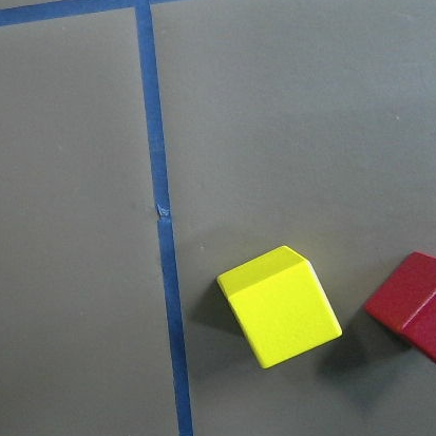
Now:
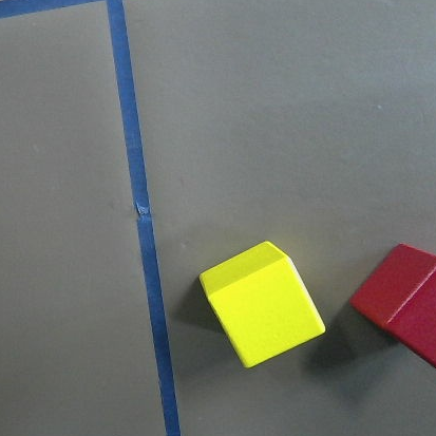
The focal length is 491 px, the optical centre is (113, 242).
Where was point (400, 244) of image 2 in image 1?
[415, 252]
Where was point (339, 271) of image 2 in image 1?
[354, 277]
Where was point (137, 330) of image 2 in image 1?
[154, 330]
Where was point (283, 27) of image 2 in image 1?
[306, 38]
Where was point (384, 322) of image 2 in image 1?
[399, 327]
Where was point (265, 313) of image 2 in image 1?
[284, 314]
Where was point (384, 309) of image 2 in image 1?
[399, 315]
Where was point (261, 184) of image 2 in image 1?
[280, 189]
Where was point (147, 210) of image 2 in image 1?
[167, 212]
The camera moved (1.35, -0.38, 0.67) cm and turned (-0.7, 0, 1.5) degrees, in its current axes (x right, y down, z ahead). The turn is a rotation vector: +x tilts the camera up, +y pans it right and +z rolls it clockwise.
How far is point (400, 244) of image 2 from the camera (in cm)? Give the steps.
Match in image 1: (415, 252)
Lens distortion: small
Corrected for the turn = (415, 252) rotated by (0.7, 0, -1.5) degrees = (415, 238)
Parallax in x = 415 - 400 = 15 px
Pixels from centre = 415 - 113 = 302 px
Depth = (focal length * move right - pixels from centre * move ahead) / parallax = (491 * 1.35 - 302 * 0.67) / 15 = (662.85 - 202.34) / 15 = 460.51 / 15 = 30.7 cm
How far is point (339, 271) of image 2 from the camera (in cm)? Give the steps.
Match in image 1: (354, 277)
Lens distortion: small
Corrected for the turn = (354, 277) rotated by (0.7, 0, -1.5) degrees = (355, 265)
Parallax in x = 355 - 339 = 16 px
Pixels from centre = 355 - 113 = 242 px
Depth = (focal length * move right - pixels from centre * move ahead) / parallax = (491 * 1.35 - 242 * 0.67) / 16 = (662.85 - 162.14) / 16 = 500.71 / 16 = 31.3 cm
